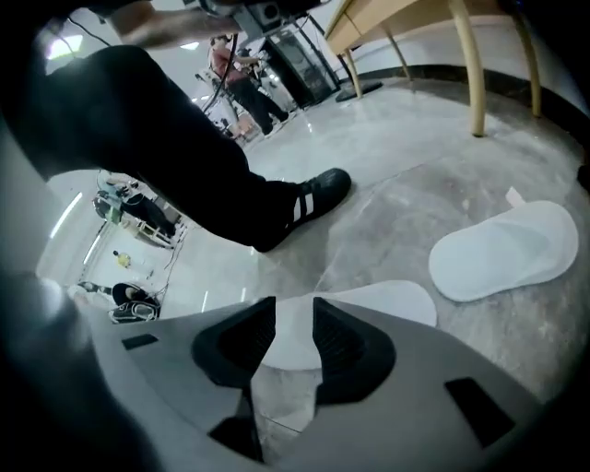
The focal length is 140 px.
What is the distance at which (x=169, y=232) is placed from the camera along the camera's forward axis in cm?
130.6

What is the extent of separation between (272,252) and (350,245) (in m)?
0.170

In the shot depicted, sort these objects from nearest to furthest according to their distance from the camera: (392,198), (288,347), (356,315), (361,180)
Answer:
(356,315) → (288,347) → (392,198) → (361,180)

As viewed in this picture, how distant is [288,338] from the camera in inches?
7.16

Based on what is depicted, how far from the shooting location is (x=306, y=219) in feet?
0.948

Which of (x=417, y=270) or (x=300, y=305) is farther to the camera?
(x=300, y=305)

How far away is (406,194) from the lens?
19.6 cm

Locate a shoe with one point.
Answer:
(318, 194)

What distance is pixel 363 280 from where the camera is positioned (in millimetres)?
172

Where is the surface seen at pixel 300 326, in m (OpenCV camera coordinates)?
(0.007, 0.140, 0.183)

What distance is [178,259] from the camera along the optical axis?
0.805 meters

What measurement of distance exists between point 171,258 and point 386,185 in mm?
1480

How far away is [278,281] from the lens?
0.830ft

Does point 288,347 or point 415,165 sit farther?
point 415,165

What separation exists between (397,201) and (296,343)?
27.2 centimetres

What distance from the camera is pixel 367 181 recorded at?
26.1 centimetres

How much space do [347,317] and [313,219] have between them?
0.228 metres

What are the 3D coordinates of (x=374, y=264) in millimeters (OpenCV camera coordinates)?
(108, 44, 175)
